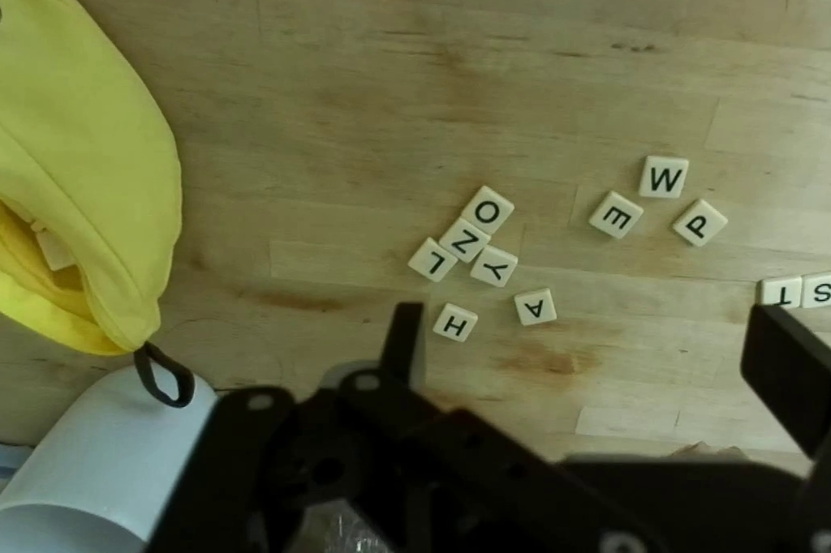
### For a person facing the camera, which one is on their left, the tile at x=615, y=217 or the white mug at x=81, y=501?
The tile.

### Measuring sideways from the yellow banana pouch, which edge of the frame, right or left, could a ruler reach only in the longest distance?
Right.

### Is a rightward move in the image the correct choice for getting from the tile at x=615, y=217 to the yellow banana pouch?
No.

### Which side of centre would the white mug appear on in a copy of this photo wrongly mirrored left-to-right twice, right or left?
Left.

